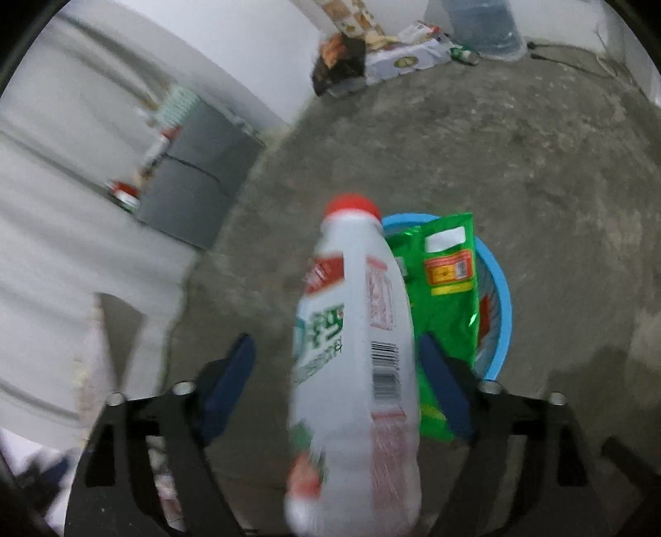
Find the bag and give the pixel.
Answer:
[448, 297]

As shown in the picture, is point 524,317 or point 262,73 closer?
point 524,317

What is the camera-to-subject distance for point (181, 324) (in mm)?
1025

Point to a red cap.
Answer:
(353, 204)

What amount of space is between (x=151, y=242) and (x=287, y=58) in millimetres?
1038

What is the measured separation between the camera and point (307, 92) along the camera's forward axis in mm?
989

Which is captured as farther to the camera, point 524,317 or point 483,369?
point 524,317

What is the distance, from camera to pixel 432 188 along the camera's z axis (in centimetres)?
52.3

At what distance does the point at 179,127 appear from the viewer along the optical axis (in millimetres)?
759

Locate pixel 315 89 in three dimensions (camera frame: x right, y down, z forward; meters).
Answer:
(-0.087, -0.712, 0.806)

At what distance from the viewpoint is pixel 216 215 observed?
3.248 feet

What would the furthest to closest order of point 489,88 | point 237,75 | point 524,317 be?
1. point 237,75
2. point 489,88
3. point 524,317

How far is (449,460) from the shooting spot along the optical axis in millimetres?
330

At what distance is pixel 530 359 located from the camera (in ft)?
1.035

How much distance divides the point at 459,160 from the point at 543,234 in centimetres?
25.8

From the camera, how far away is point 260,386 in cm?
62.6

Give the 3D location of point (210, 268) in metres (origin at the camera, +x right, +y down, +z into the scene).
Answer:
(-0.535, -0.015, 0.986)

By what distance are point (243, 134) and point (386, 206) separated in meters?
0.803

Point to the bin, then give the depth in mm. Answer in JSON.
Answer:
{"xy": [502, 297], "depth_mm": 203}

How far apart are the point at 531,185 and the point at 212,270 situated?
1101 millimetres
